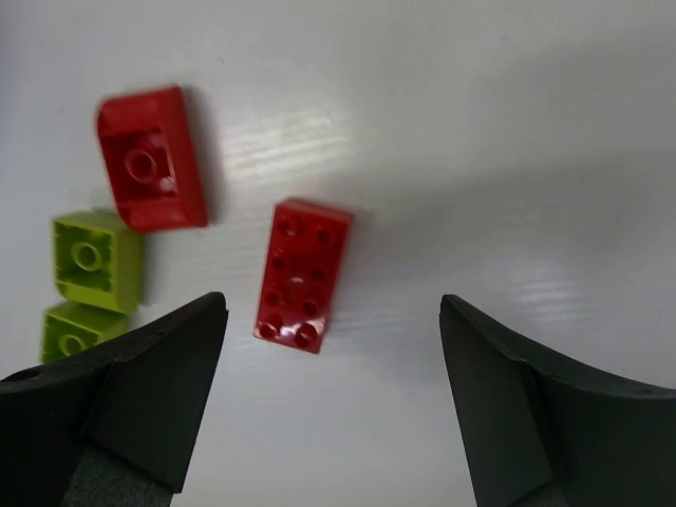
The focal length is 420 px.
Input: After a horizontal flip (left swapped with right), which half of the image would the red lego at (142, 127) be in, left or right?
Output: right
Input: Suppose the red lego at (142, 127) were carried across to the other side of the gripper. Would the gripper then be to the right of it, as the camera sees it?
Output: no
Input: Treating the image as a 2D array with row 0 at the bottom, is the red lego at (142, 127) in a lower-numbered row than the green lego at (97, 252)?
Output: no
